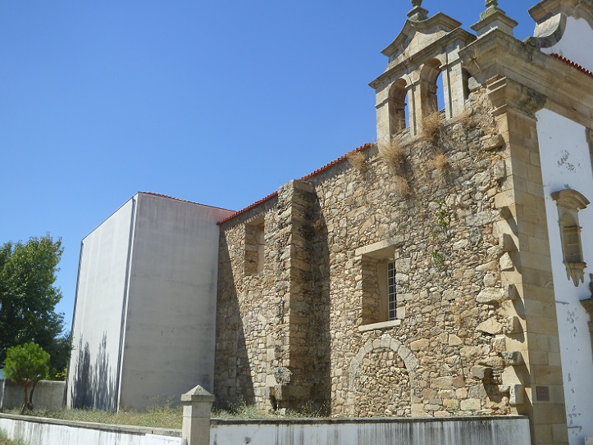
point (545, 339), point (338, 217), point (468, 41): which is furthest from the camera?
point (338, 217)

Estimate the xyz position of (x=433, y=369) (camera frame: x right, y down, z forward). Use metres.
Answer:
(2.37, 2.54, 9.96)

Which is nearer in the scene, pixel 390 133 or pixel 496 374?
pixel 496 374

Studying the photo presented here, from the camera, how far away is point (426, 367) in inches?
398

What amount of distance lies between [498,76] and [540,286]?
360 centimetres

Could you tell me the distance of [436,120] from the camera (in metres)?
10.8

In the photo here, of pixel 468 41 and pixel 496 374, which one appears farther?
pixel 468 41

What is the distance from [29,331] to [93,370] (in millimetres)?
2540

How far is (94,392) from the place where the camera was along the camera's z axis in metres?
16.0

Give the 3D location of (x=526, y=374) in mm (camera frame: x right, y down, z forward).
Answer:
(3410, 2258, 8518)

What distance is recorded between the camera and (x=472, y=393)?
362 inches

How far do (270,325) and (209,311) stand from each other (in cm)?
316

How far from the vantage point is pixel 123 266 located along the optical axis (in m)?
16.1

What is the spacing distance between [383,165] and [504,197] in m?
3.12

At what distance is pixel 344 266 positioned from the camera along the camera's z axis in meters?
12.5

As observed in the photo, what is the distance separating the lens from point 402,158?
37.8 feet

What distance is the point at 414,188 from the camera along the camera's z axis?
438 inches

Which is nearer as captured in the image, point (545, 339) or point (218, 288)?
point (545, 339)

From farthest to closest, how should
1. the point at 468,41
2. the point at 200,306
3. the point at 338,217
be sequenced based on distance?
the point at 200,306 → the point at 338,217 → the point at 468,41

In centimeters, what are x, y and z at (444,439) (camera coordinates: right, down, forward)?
(191, 280, 742)

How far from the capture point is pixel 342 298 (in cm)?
1237

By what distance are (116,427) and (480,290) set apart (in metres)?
5.89

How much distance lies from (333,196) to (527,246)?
200 inches
